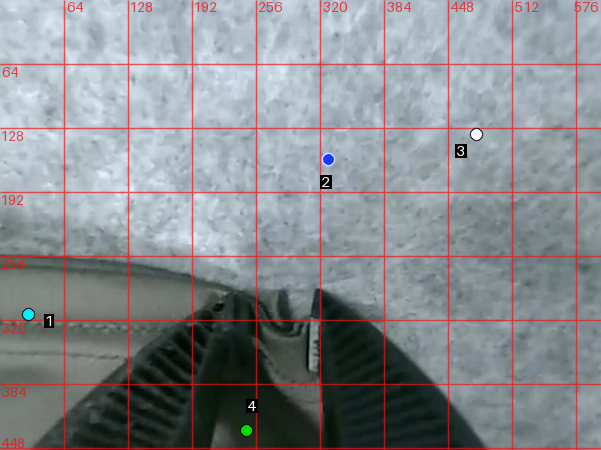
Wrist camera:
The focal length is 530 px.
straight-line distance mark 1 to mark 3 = 0.106 m
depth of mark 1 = 0.121 m
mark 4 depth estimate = 0.128 m
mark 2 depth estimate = 0.113 m
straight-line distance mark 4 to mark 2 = 0.068 m
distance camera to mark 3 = 0.110 m
